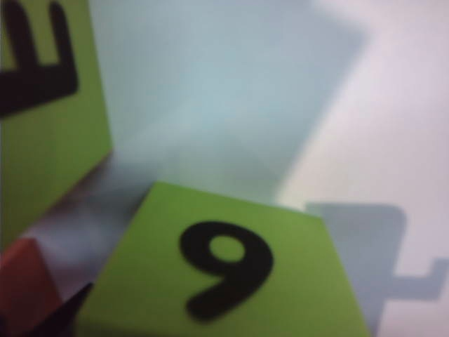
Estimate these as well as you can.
The green block at pixel (x=163, y=284) is located 3.9cm from the end effector's fingertips.
